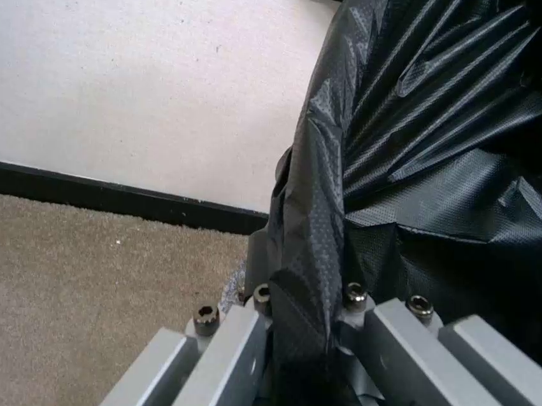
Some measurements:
line length the point at (469, 86) to the bag near (424, 158)	4 cm
deeper object, the point at (225, 153) vs the bag near (424, 158)	the point at (225, 153)
the point at (469, 86)-to-point at (26, 151) depth gap	32 cm
the point at (178, 83) depth from viewpoint	46 cm
